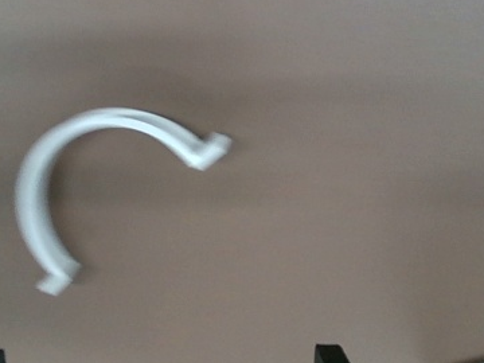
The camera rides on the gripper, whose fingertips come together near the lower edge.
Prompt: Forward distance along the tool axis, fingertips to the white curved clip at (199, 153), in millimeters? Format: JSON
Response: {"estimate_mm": 221}

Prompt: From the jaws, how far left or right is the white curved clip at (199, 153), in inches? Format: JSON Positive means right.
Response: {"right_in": 0.5}

